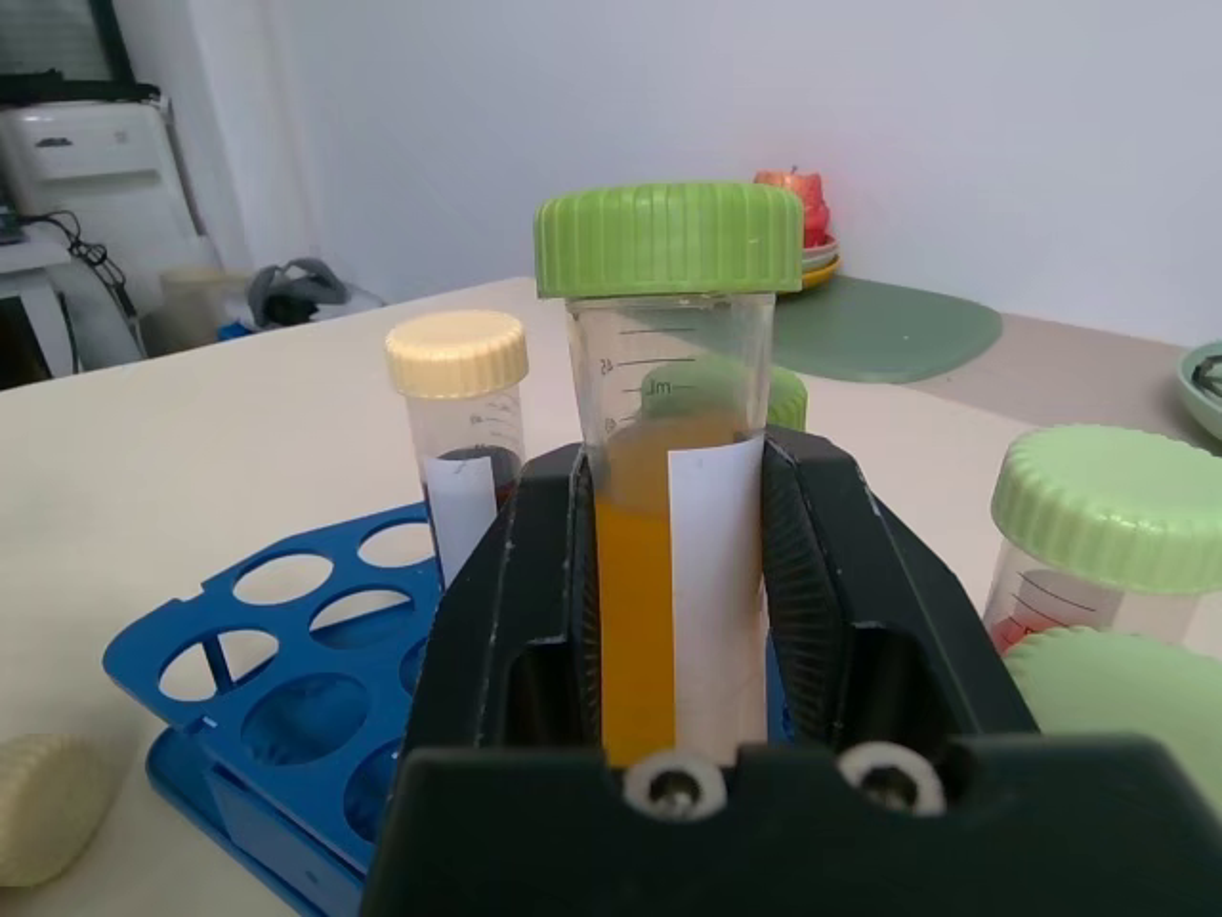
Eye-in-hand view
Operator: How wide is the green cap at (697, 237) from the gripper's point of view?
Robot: 1.1 cm
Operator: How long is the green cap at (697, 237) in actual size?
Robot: 3.0 cm
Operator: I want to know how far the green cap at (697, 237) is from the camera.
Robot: 7.6 cm
